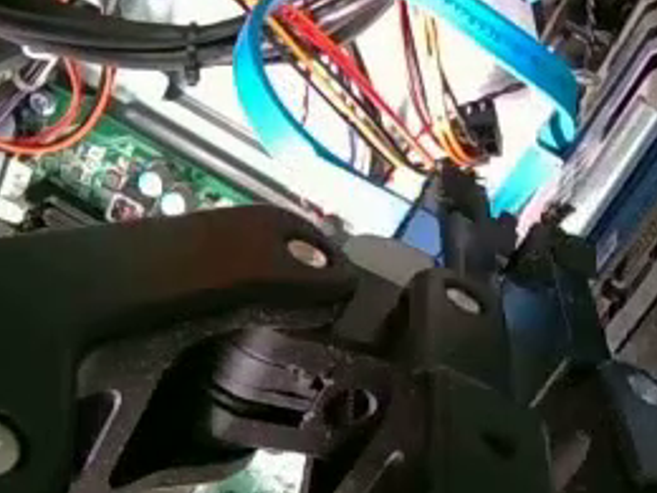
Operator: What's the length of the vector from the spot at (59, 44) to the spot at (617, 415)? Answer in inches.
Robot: 7.2 inches
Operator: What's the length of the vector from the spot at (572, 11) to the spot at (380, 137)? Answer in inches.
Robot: 2.5 inches
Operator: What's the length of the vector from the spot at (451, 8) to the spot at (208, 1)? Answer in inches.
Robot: 5.2 inches
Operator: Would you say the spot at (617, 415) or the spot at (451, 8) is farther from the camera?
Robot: the spot at (451, 8)
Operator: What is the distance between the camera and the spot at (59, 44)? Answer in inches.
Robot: 10.0 inches
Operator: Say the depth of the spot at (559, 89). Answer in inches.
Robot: 8.1 inches
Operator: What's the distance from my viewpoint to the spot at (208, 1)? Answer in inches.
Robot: 12.5 inches
